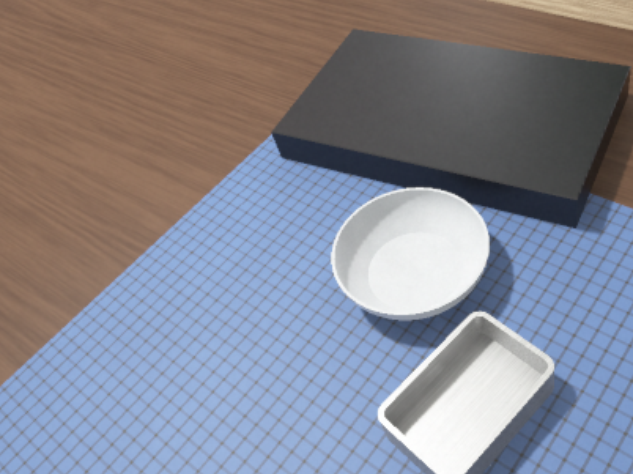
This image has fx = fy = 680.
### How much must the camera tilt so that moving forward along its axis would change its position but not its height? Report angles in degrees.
48

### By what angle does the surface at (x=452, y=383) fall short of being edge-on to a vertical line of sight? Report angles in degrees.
90

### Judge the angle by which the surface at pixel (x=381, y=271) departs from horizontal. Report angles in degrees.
0

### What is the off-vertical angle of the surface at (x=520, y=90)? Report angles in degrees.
90

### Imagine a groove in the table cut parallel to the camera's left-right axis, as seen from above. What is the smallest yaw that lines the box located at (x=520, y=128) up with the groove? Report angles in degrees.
30

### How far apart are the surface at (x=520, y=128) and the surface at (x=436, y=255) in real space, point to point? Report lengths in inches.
4

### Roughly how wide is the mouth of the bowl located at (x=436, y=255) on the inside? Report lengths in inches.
3

